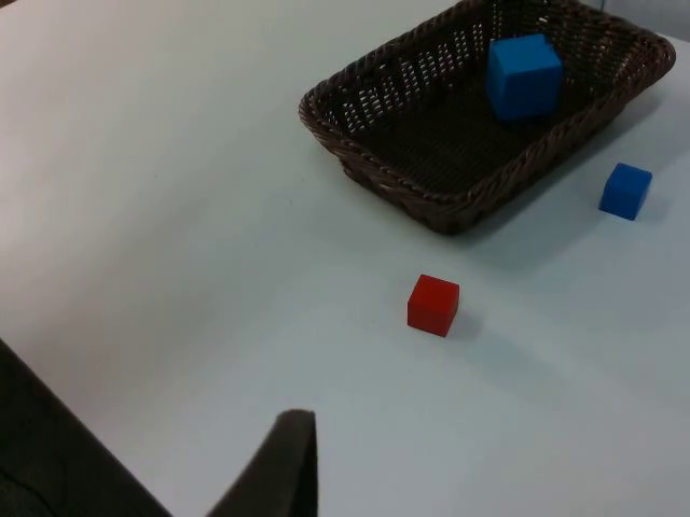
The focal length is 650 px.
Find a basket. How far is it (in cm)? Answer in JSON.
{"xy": [377, 178], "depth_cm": 50.3}
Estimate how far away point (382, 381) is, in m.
0.45
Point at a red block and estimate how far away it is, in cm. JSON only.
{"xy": [433, 305], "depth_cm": 45.4}
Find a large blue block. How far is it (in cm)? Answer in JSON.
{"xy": [525, 75], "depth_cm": 56.1}
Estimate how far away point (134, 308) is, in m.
0.51
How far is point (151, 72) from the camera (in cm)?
71.9
